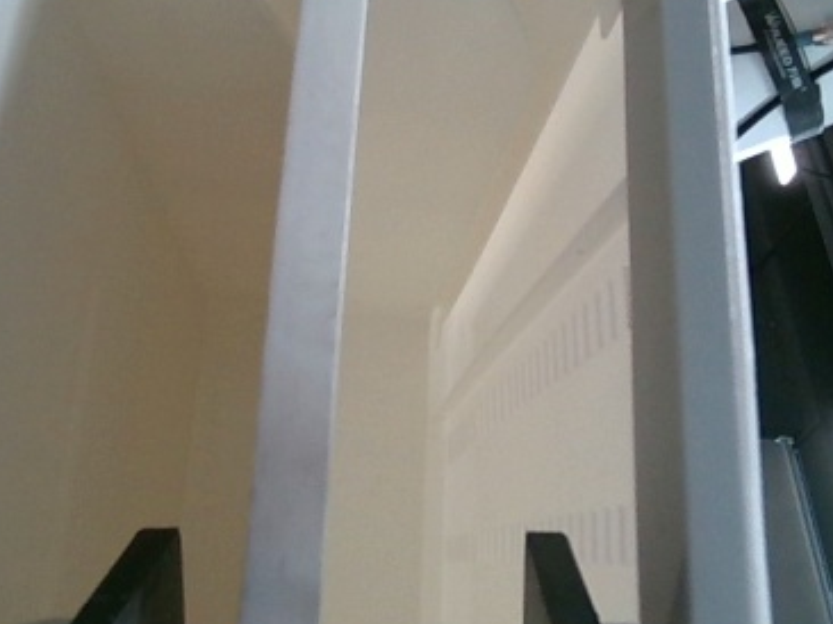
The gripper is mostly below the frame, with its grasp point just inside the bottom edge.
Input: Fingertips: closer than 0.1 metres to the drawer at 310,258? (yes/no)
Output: yes
